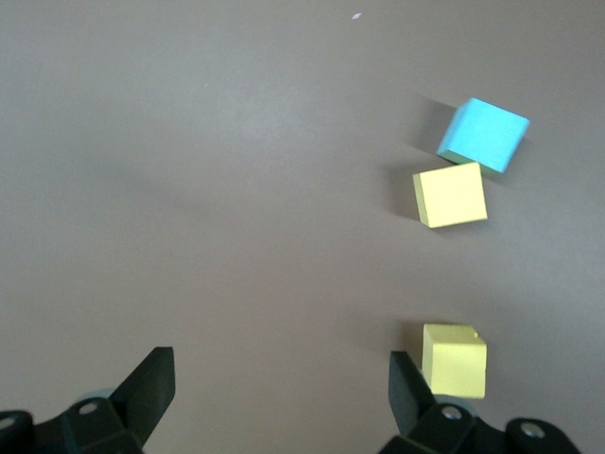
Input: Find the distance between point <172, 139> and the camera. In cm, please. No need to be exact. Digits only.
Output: 49
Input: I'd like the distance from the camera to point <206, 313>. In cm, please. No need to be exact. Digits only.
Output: 51
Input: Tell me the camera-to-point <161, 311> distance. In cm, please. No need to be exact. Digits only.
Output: 52
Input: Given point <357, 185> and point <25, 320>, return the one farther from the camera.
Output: point <25, 320>
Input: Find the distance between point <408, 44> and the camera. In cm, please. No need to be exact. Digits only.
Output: 44
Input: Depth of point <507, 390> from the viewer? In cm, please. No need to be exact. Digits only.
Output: 47
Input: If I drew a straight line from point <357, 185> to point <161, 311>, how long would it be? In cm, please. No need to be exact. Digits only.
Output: 33
